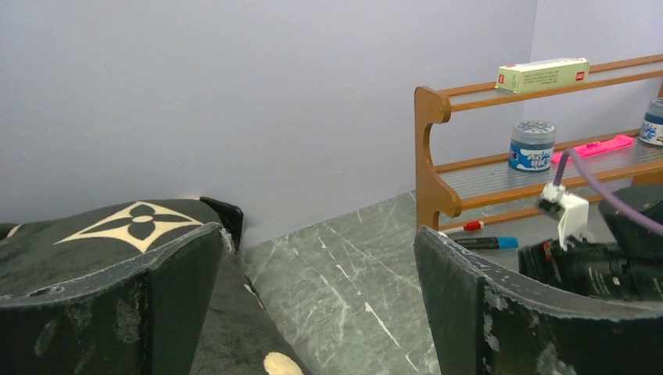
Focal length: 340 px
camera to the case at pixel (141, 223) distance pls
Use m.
roughly 0.447 metres

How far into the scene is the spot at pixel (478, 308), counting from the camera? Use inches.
roughly 3.3 inches

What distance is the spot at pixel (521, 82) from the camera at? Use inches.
roughly 19.3 inches

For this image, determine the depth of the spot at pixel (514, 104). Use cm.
roughly 90.5 centimetres

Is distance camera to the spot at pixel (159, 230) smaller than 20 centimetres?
no

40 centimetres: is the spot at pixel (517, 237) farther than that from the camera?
yes

